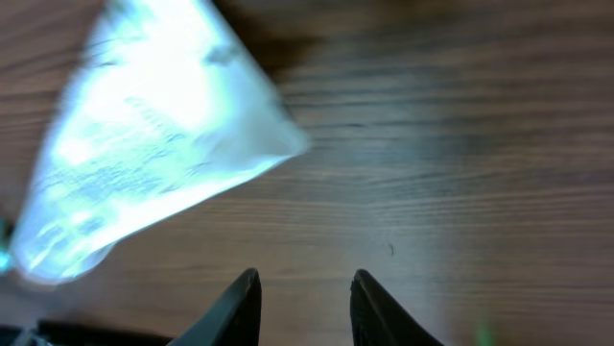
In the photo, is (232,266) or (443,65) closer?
(443,65)

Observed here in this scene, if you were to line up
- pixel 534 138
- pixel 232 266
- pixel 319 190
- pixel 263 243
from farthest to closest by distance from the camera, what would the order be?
pixel 232 266
pixel 263 243
pixel 319 190
pixel 534 138

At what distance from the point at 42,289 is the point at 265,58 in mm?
427

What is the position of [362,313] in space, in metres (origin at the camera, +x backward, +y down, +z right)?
(-0.078, 0.036, 0.015)

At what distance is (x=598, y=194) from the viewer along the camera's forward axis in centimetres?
12.4

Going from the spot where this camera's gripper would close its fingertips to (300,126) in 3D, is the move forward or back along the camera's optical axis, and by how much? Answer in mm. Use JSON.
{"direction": "forward", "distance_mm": 31}

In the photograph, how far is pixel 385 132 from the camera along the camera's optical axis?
121 millimetres

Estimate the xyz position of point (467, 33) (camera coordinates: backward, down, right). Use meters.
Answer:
(-0.091, -0.041, 0.048)

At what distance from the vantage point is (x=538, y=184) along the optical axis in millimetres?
126

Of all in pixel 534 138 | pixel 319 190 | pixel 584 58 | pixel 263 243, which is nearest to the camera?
pixel 584 58

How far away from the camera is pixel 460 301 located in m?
0.205

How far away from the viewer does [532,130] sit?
0.359 ft

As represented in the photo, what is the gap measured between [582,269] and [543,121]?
105 mm

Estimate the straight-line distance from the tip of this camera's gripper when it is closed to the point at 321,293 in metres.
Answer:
0.150

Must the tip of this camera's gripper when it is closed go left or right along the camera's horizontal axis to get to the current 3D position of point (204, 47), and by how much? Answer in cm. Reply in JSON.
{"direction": "left", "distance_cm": 3.3}

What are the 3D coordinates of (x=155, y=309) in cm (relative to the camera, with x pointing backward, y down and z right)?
(-33.9, 15.2, -16.3)

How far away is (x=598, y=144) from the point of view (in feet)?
0.357

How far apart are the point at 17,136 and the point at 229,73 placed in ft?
0.456

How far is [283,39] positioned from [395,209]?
9.4 centimetres

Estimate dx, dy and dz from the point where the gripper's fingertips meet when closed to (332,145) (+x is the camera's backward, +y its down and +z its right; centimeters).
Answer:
(-3.6, -4.6, 1.2)

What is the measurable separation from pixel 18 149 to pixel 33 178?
0.088 feet

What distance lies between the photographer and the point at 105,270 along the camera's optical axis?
28.1 cm

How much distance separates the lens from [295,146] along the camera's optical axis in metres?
0.134

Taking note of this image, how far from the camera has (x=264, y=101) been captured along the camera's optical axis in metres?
0.117

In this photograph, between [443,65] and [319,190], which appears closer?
[443,65]

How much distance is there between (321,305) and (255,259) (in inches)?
2.95

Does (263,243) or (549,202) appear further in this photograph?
(263,243)
